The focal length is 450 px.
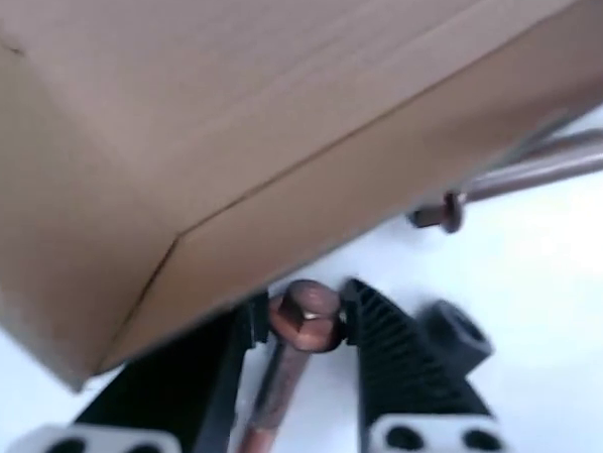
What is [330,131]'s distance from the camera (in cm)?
11.7

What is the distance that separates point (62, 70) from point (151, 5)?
0.028 metres

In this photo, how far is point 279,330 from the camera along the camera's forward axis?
4.76 inches

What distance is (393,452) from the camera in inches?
2.90

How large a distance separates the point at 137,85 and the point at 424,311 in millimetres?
99

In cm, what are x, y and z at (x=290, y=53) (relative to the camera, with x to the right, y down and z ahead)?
(-0.3, -4.1, 11.0)

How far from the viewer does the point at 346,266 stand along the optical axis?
12.9 centimetres

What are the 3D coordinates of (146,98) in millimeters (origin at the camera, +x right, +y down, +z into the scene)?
(-39, -32, 115)

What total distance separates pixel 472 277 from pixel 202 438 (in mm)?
84

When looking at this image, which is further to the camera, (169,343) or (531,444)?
(531,444)

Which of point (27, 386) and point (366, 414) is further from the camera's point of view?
point (27, 386)

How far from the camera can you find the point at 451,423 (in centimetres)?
7.9

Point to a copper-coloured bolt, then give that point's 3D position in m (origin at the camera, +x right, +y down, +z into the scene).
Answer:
(275, 389), at (-0.008, 0.050, 0.139)

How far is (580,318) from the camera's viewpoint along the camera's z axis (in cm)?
13.0

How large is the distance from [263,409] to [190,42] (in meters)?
0.107

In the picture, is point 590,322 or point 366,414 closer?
point 366,414

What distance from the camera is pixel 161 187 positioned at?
12.4 centimetres

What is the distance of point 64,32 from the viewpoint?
4.27 inches
